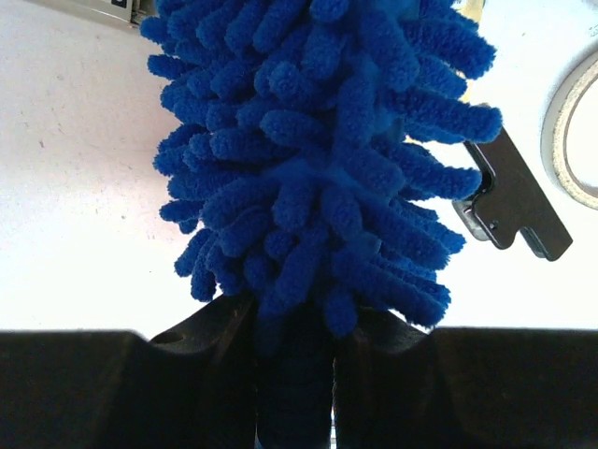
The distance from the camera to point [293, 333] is 0.101 metres.
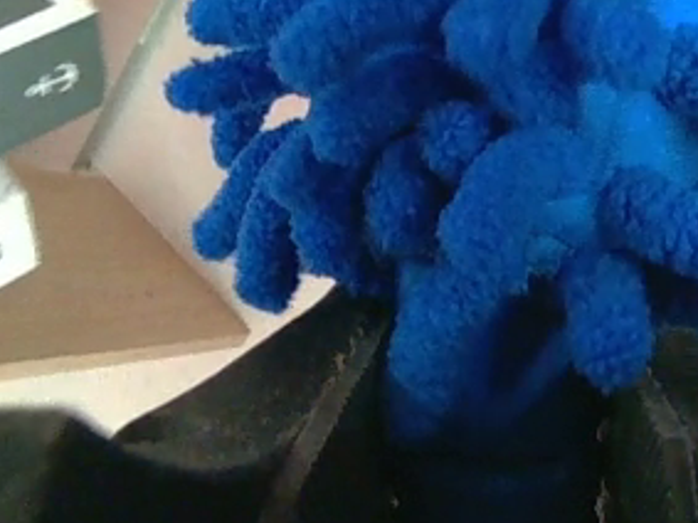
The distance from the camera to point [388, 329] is 0.106 metres.
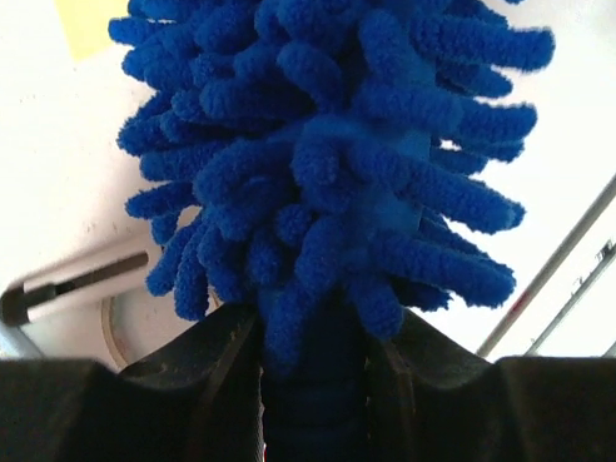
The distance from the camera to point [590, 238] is 0.240 metres.
